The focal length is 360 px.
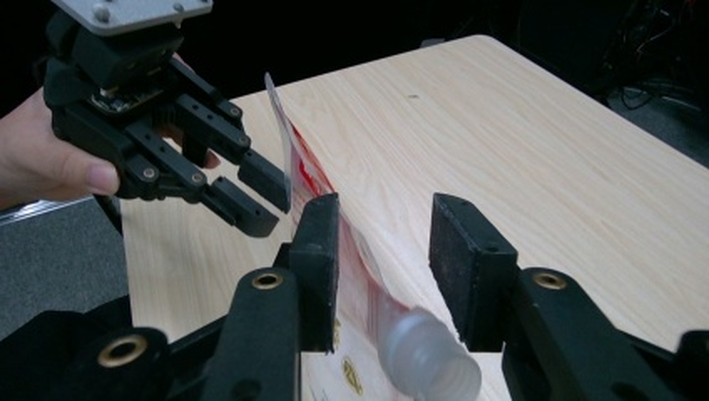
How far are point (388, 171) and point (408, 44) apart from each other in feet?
3.827

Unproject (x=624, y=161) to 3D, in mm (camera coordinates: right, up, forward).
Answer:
(313, 47, 415)

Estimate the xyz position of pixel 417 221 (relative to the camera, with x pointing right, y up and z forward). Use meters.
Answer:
(0.063, -0.020, 0.360)

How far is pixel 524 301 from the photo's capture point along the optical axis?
2.64 inches

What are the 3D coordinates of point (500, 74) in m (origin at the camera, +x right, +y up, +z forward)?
(0.218, 0.188, 0.534)

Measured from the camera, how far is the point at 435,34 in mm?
1468

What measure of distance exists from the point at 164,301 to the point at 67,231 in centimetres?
105.5

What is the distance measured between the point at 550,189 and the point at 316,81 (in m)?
0.337

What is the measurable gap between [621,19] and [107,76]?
1592mm

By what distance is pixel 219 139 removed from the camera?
8.03 inches

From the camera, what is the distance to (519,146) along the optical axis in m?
0.431

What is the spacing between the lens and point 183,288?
0.313 meters

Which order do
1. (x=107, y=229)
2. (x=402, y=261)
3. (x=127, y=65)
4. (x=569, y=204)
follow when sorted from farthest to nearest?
(x=107, y=229) → (x=569, y=204) → (x=402, y=261) → (x=127, y=65)

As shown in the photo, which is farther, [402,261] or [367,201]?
[367,201]

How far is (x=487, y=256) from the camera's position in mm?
73

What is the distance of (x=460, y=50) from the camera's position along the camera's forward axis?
57.7 centimetres

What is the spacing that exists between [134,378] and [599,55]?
167.9cm

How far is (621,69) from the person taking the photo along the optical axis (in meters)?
1.486

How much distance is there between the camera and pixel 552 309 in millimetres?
61

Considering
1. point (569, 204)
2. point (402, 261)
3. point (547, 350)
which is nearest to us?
point (547, 350)

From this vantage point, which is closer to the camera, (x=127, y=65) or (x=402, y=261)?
(x=127, y=65)

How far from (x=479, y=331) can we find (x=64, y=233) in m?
1.353

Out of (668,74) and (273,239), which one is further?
(668,74)
